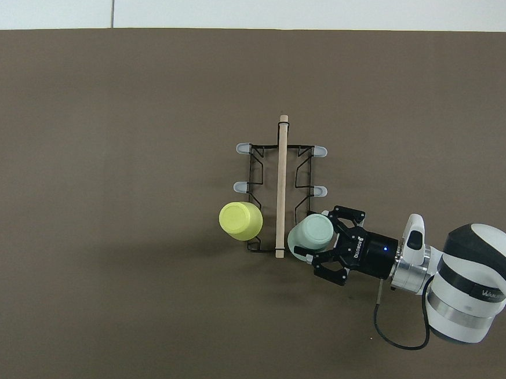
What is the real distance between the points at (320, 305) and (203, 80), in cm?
55.3
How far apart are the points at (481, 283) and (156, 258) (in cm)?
61.6
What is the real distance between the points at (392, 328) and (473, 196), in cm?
32.9
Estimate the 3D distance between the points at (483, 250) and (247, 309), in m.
0.487
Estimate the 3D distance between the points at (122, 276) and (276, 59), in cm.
57.8
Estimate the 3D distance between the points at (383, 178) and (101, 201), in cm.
61.1
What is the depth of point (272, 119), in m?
0.872
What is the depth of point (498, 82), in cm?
88.5
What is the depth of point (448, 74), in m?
0.886
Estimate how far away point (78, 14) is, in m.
0.909
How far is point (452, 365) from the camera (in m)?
0.815
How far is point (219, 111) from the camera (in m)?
0.881
